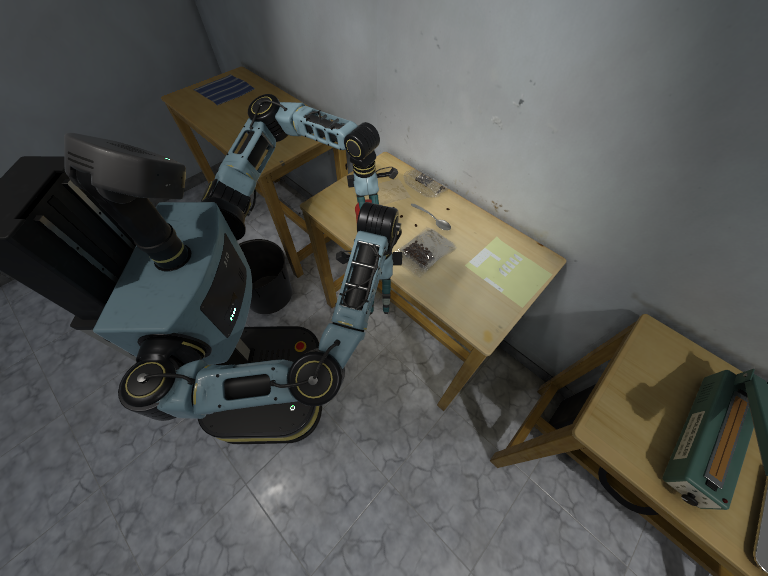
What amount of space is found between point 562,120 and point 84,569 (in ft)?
6.79

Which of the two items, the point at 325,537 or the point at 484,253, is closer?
the point at 484,253

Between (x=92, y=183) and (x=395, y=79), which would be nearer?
(x=92, y=183)

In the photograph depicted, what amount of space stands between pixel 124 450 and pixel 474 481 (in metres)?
1.44

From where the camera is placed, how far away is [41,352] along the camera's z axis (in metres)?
1.56

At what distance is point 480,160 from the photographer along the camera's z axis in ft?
3.38

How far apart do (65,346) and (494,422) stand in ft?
6.78

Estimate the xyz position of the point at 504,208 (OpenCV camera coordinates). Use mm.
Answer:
(402, -265, 1079)

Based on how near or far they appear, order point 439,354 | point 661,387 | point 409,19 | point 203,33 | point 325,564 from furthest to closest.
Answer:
point 203,33 → point 439,354 → point 325,564 → point 409,19 → point 661,387

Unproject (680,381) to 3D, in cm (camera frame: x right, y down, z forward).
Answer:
(74.8, 23.6, 81.5)

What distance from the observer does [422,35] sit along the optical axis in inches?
35.93

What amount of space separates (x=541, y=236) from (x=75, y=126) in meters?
2.20

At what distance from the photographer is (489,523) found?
122.0 centimetres

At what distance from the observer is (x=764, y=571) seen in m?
0.61

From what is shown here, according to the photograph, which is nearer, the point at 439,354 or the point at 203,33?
the point at 439,354

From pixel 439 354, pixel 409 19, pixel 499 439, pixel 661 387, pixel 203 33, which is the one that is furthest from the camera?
pixel 203 33

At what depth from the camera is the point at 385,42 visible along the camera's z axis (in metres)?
1.01

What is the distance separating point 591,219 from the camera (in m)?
0.89

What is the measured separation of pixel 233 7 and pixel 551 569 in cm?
261.2

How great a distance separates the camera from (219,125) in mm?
1393

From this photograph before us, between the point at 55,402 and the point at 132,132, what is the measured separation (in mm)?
1410

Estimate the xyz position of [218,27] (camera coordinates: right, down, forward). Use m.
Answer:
(-0.840, -1.323, 1.641)

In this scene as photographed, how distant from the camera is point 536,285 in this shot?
3.170 ft
